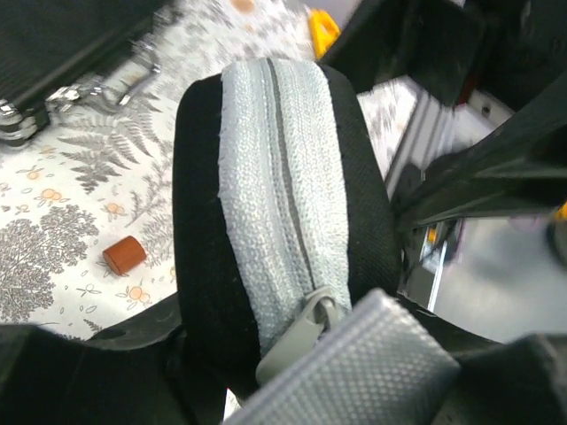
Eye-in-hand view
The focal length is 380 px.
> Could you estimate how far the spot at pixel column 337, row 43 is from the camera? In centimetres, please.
18.8
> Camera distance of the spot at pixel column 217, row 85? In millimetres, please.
81
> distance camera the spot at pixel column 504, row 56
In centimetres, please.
18.0
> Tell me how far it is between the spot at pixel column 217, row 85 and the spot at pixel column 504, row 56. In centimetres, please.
16.4
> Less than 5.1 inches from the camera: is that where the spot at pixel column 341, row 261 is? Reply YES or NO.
YES
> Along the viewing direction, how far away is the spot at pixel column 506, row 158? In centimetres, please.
13.8
